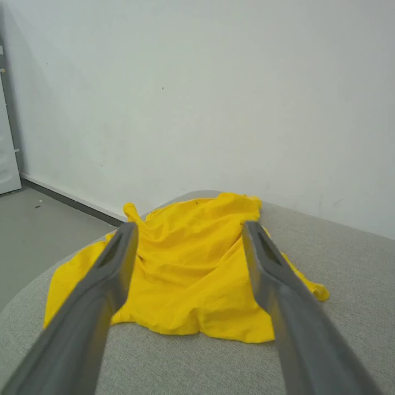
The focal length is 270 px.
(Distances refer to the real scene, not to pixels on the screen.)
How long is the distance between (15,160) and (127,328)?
4.543 feet

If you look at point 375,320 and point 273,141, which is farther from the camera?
point 273,141

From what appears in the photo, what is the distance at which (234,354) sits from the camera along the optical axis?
259 millimetres

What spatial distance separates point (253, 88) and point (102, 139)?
0.620 m

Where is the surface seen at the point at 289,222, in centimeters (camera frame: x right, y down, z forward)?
(16.4, 4.6, 48.3)

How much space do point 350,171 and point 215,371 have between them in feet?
1.781

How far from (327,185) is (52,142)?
114.6 centimetres

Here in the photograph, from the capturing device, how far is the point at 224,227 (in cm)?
39.0

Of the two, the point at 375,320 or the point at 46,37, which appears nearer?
the point at 375,320

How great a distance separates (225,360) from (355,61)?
0.597 metres

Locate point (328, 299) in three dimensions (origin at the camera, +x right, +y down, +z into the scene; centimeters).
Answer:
(14.8, 11.7, 30.5)

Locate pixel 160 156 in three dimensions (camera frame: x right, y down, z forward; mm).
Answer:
(-125, -135, 906)

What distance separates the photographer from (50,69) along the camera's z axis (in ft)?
3.448

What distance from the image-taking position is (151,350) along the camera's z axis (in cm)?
26.7

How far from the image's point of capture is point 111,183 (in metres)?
1.094

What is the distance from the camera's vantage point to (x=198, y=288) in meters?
0.296

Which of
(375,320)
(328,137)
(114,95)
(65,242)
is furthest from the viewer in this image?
(65,242)

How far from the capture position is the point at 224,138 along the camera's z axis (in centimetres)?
75.8

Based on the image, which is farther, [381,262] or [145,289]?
[381,262]

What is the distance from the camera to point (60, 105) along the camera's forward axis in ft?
3.590

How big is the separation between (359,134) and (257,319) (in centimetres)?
49.8

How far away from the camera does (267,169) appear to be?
2.369ft

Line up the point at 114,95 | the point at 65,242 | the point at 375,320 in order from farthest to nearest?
the point at 65,242, the point at 114,95, the point at 375,320
